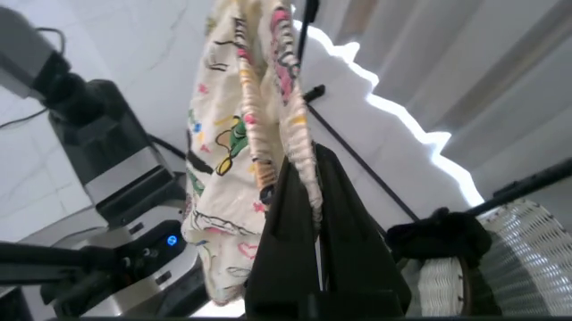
In camera coordinates, point <19, 127> has a depth of 106.6 cm.
The distance of point <138, 304> from point <135, 130> is about 33.1 cm.
Measured from the camera, point <138, 304> is 44.7 cm away.
The camera sees point <552, 178> at a depth of 54.3 cm.
Between point <135, 130> and point <466, 183>, the lens is nearest to point <135, 130>.
